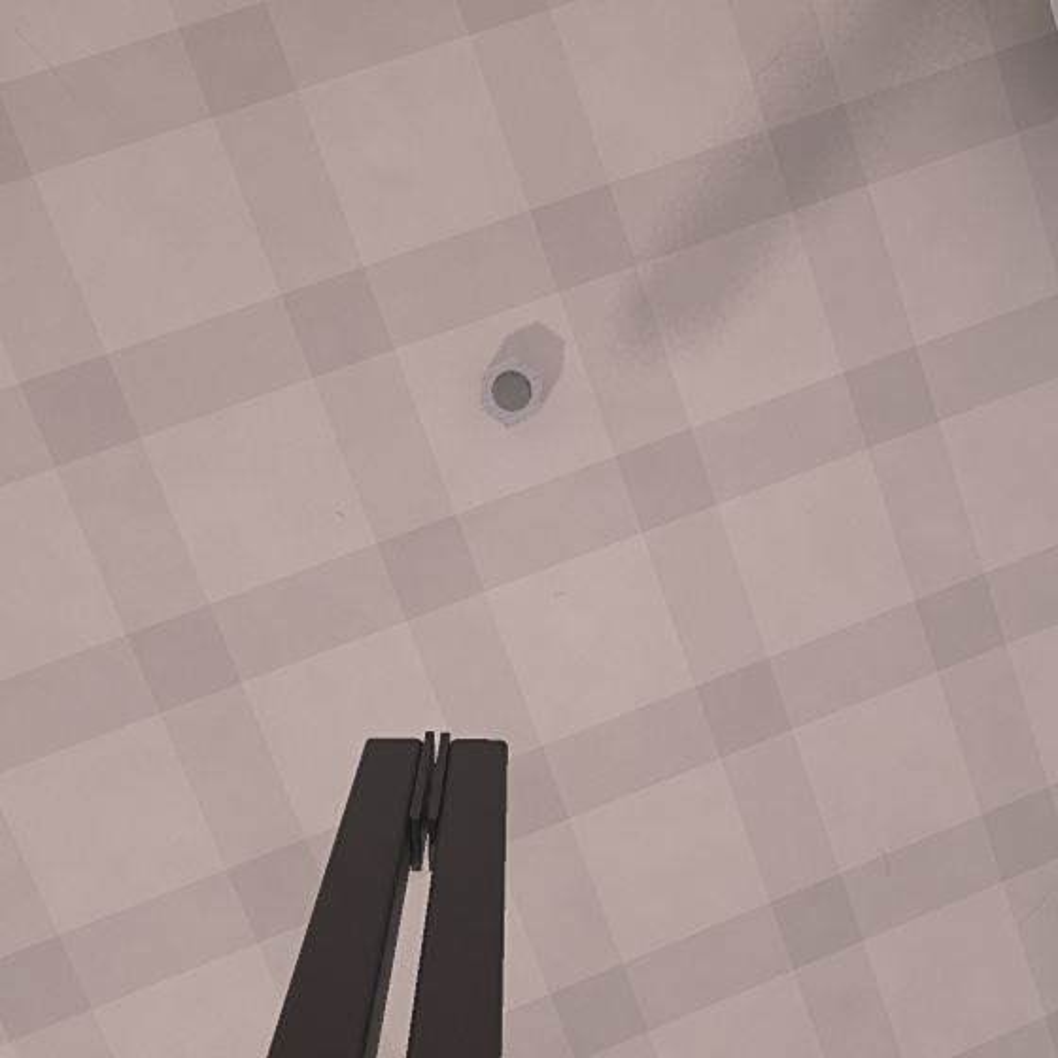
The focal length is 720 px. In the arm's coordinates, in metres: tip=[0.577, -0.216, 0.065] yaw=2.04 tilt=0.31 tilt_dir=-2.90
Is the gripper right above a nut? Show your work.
Nut: at (522, 373)
Spot straight below the gripper: (447, 659)
Error right in the image ≈ 0.015 m
Error up in the image ≈ 0.064 m
Image right, in the arm's axes = (cos(yaw), sin(yaw)) = (cos(2.04), sin(2.04)) = (-0.452, 0.892)
Image up, in the arm's axes = (-sin(yaw), cos(yaw)) = (-0.892, -0.452)
Move = error right × image right + error up × image up = 0.015 × (-0.452, 0.892) + 0.064 × (-0.892, -0.452) = (-0.064, -0.016) m
New position = tip + move = (0.577, -0.216) + (-0.064, -0.016) = (0.513, -0.232) m
Distance to move = √((-0.064)² + (-0.016)²) = 0.066 m
Lined up (within 0.02 m)? 0.066 ≥ 0.02, so no
